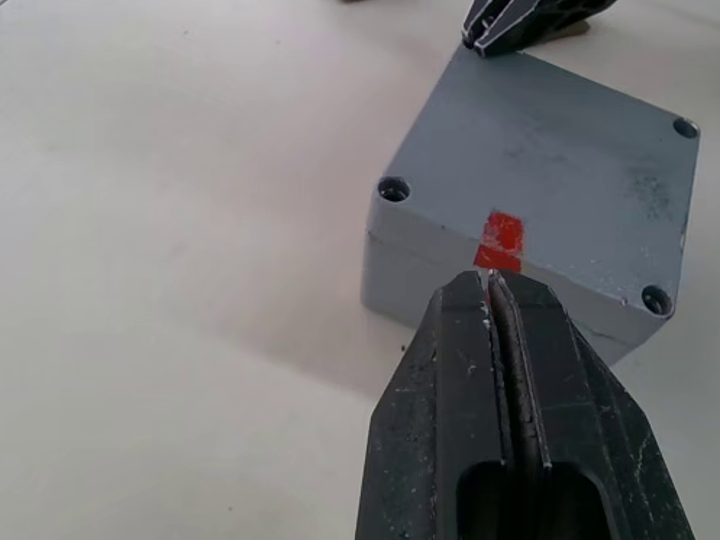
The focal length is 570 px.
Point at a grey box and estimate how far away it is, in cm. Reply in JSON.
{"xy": [519, 136], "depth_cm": 15.5}
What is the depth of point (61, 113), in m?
0.204
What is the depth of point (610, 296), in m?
0.134
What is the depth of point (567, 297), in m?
0.138
